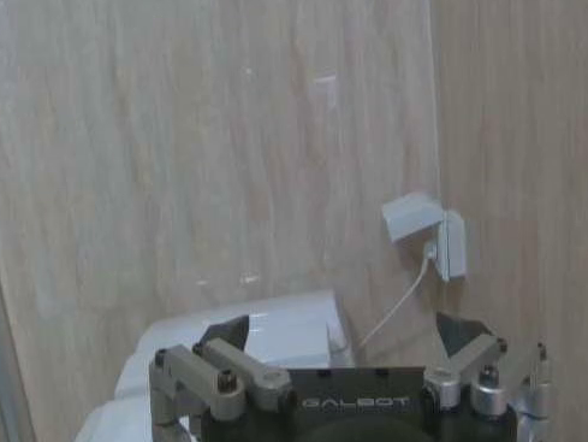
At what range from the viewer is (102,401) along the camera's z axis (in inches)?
40.27

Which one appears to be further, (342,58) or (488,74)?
(342,58)

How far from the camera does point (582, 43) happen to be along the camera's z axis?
377 millimetres

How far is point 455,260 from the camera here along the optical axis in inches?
30.55

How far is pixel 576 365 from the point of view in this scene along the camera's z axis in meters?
0.439

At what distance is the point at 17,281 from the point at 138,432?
0.578 m

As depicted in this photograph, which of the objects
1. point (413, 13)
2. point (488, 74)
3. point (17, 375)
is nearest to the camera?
point (488, 74)

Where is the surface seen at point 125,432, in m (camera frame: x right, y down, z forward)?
(-0.262, 0.247, 0.640)

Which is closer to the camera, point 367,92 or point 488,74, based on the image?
point 488,74

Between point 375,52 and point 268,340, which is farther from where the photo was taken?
point 375,52

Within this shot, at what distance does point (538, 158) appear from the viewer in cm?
48.0

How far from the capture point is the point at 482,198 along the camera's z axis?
2.169ft

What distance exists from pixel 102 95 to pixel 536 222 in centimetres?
89.1

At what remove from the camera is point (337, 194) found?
3.024ft

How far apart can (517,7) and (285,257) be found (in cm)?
62.6

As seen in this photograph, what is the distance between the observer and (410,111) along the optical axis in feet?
2.891

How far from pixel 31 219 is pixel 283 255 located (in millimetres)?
595

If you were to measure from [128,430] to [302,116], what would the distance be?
0.570 meters

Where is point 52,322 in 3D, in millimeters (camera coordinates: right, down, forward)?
(-590, 184, 1012)

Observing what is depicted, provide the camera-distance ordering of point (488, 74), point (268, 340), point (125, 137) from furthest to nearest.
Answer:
point (125, 137) > point (268, 340) > point (488, 74)

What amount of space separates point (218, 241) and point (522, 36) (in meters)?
0.708

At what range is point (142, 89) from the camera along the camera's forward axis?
2.973 feet

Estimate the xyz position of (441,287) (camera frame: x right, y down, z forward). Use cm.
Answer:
(35.8, 11.9, 92.0)
